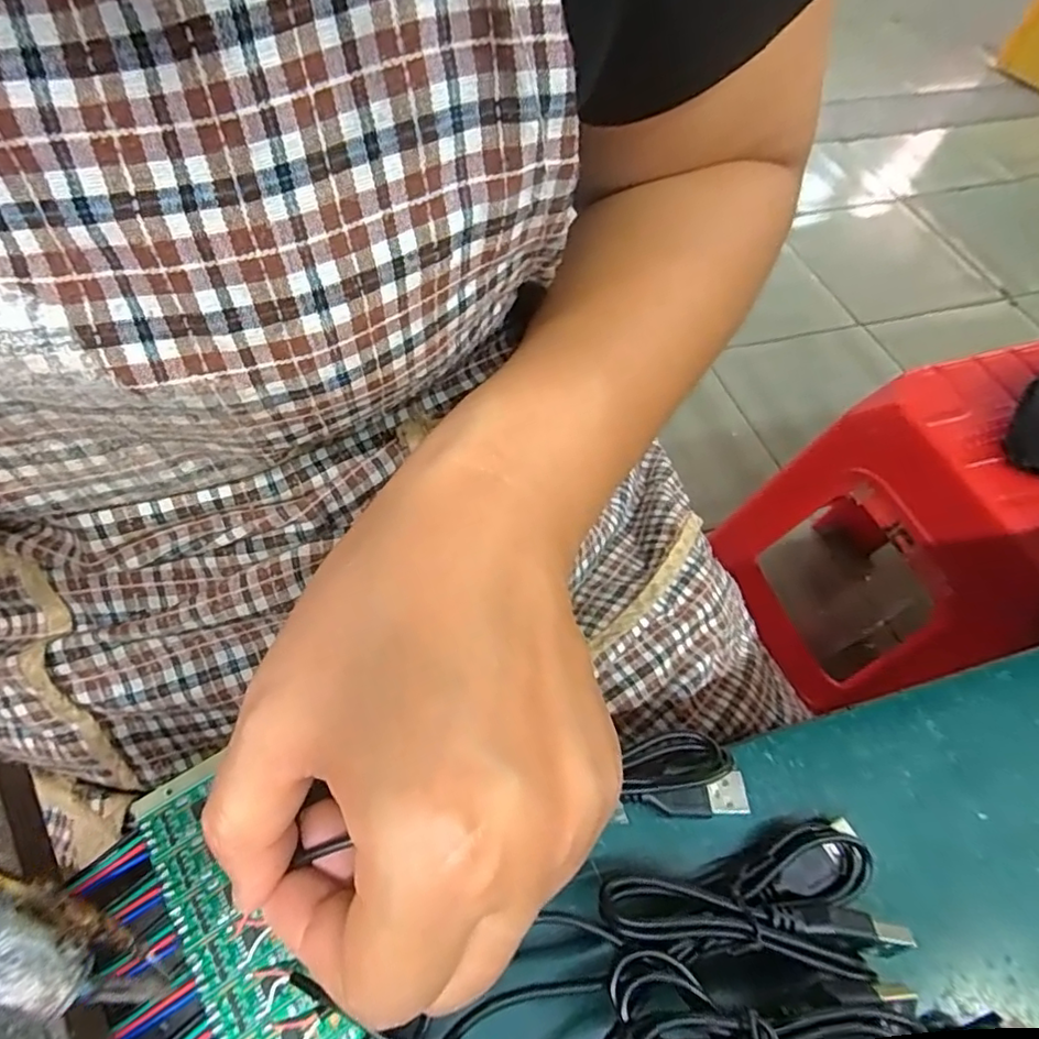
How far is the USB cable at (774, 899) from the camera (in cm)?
17.4
